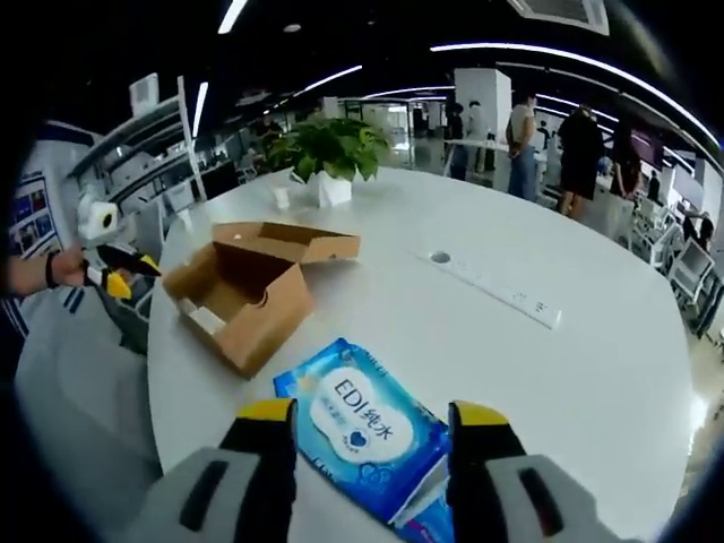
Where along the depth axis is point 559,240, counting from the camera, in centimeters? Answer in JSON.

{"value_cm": 49.2}

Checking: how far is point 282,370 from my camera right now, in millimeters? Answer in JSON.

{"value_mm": 292}

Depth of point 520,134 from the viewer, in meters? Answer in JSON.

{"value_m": 1.705}

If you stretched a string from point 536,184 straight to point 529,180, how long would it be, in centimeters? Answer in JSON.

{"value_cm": 17.7}

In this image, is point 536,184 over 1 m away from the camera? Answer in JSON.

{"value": true}

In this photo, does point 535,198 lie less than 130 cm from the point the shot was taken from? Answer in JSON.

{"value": false}

